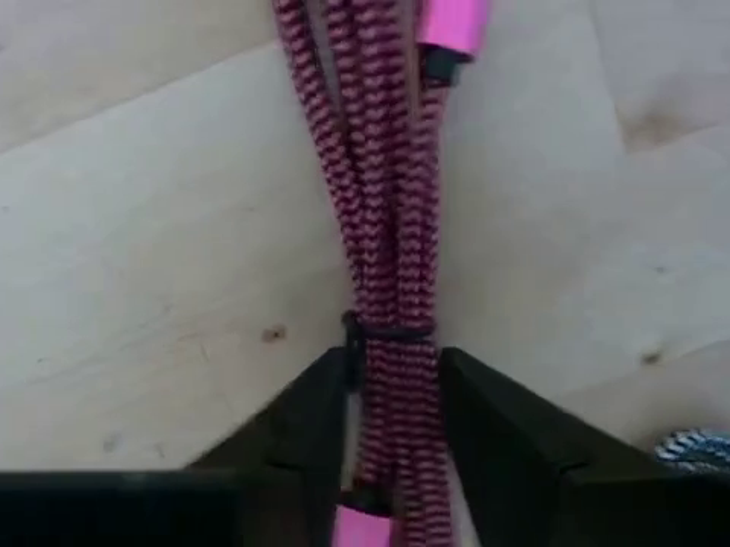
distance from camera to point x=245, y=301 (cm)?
approximately 10 centimetres

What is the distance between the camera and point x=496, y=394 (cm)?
approximately 8 centimetres

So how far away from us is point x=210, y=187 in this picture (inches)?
approximately 4 inches

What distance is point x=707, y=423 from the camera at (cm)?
approximately 11 centimetres

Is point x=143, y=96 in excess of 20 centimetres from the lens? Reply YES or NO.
NO

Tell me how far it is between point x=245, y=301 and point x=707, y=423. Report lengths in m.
approximately 0.10 metres

